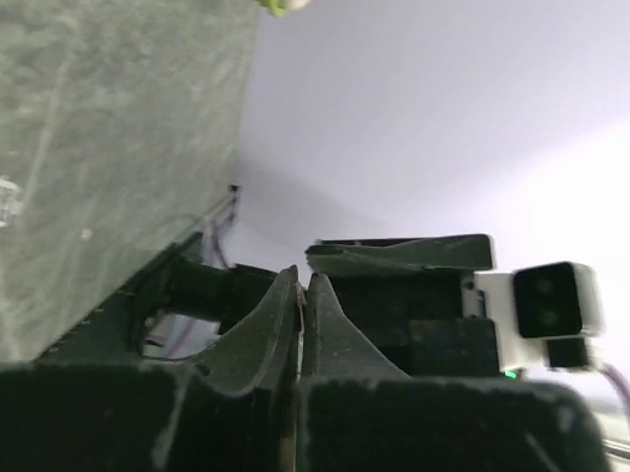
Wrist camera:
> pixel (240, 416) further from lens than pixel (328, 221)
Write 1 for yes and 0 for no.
0
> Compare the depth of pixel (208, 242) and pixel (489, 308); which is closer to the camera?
Pixel (489, 308)
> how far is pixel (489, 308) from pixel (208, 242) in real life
About 48.4cm
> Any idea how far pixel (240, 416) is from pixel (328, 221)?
About 79.1cm
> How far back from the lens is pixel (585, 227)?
About 78.0cm
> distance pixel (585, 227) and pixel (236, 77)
About 59.6cm
